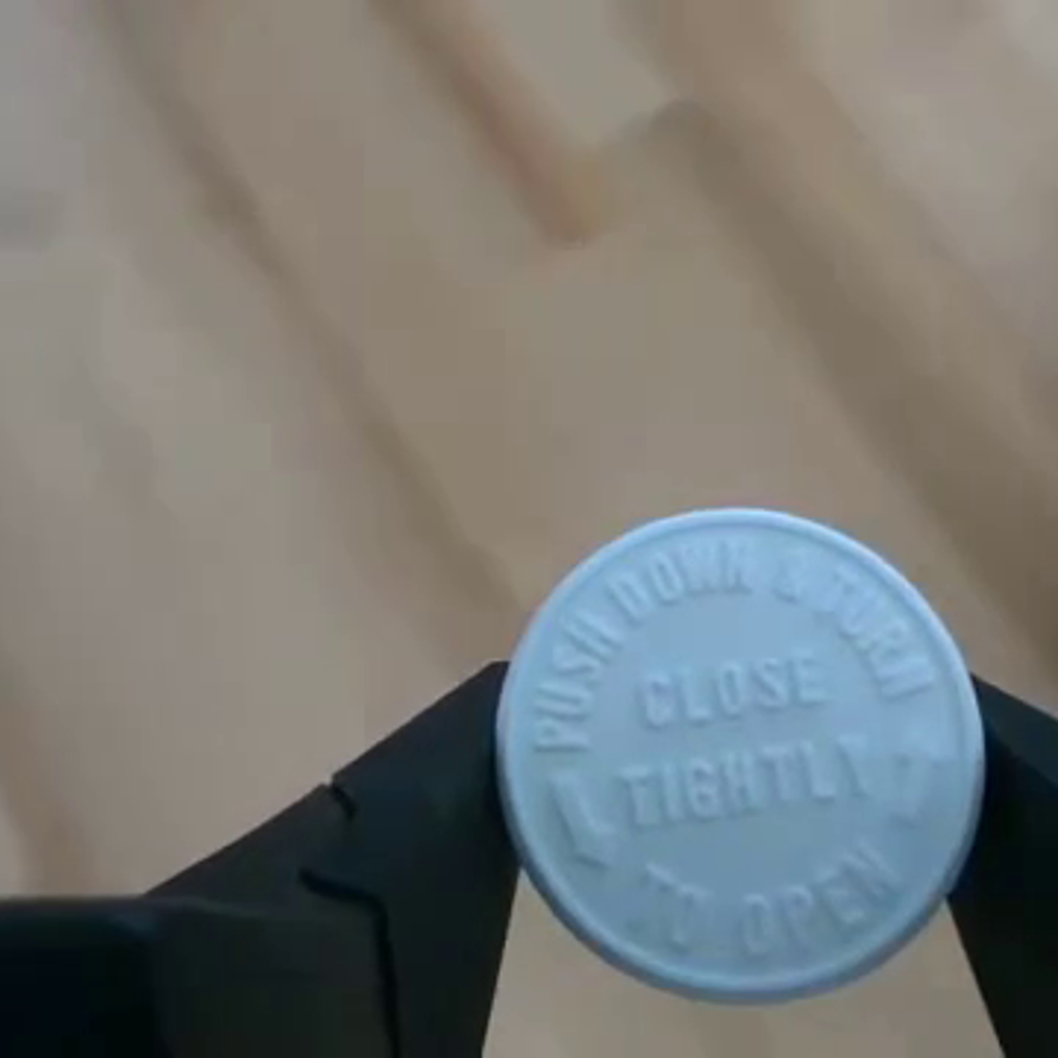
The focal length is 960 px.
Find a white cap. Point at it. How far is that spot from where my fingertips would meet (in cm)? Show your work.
Where the fingertips would meet: at (730, 698), depth ≈ 10.9 cm
White cap: at (739, 745), depth ≈ 8.7 cm
Forward = object depth - fingertip depth = 8.7 - 10.9 = -2.2 cm
Right of the fingertips ≈ -0.1 cm
Down from the fingertips ≈ 0.1 cm
Total distance = sqrt(forward^2 + right^2 + down^2) = sqrt((-2.2)^2 + (-0.1)^2 + 0.1^2) = 2.2 cm
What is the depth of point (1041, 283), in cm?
27.6
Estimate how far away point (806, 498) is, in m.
0.262
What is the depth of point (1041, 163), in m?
0.286
